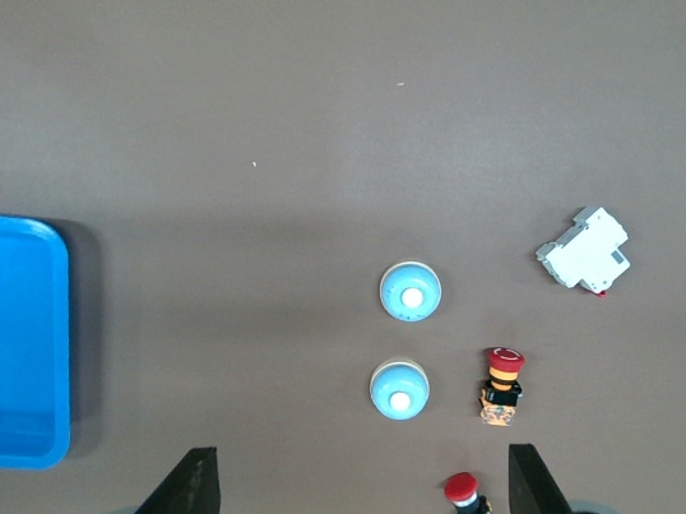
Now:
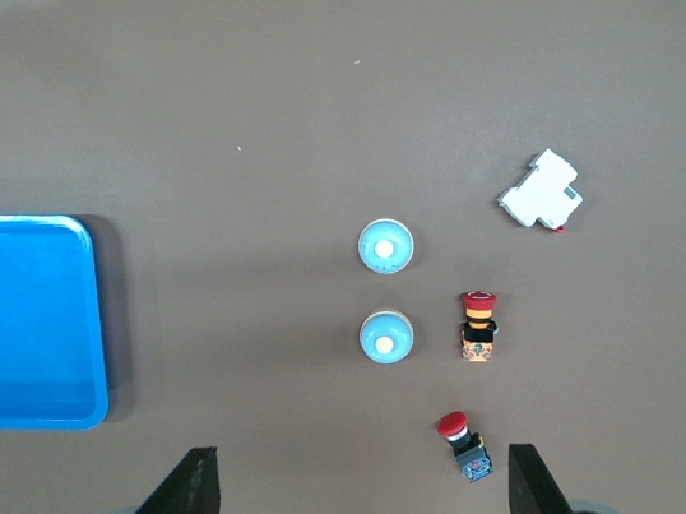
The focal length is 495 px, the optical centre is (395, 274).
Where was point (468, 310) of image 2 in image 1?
[492, 369]
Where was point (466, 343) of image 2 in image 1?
[486, 404]
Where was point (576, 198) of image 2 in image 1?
[624, 263]
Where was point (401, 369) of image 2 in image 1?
[411, 424]
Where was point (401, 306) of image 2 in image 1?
[418, 357]
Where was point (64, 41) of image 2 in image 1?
[54, 14]
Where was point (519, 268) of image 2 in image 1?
[550, 327]
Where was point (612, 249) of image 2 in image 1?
[649, 316]
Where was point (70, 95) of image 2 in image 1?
[56, 78]
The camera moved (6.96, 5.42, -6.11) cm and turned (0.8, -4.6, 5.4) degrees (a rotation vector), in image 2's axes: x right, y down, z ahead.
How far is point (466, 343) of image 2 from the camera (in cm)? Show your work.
Same point in image 1: (486, 404)
Lens distortion: small
Without the rotation = (486, 404) rotated by (-0.8, 4.6, -5.4) degrees = (541, 403)
Disparity in x = 541 - 466 = 75 px
Pixels from centre = 541 - 395 = 146 px
Depth = (focal length × move right - pixels from centre × move ahead) / disparity = (495 × 6.96 - 146 × (-6.11)) / 75 = (3445.2 - (-892.06)) / 75 = 4337.26 / 75 = 57.8 cm
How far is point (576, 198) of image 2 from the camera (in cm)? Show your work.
Same point in image 1: (624, 263)
Lens distortion: small
Without the rotation = (624, 263) rotated by (-0.8, 4.6, -5.4) degrees = (672, 245)
Disparity in x = 672 - 576 = 96 px
Pixels from centre = 672 - 395 = 277 px
Depth = (focal length × move right - pixels from centre × move ahead) / disparity = (495 × 6.96 - 277 × (-6.11)) / 96 = (3445.2 - (-1692.47)) / 96 = 5137.67 / 96 = 53.5 cm
